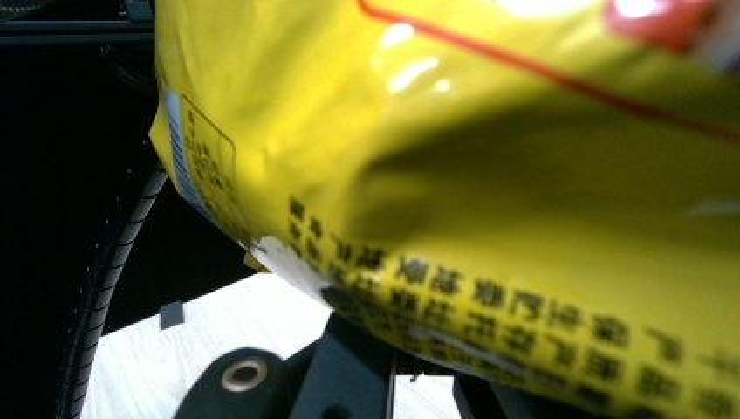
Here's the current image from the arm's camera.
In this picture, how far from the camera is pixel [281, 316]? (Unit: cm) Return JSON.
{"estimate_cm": 35.8}
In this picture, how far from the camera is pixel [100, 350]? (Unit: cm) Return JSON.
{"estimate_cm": 34.3}
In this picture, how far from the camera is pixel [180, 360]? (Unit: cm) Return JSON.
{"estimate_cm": 31.5}
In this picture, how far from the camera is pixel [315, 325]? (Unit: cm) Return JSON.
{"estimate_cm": 33.8}
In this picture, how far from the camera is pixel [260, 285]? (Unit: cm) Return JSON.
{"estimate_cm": 42.0}
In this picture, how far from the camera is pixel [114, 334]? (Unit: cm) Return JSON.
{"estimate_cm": 36.3}
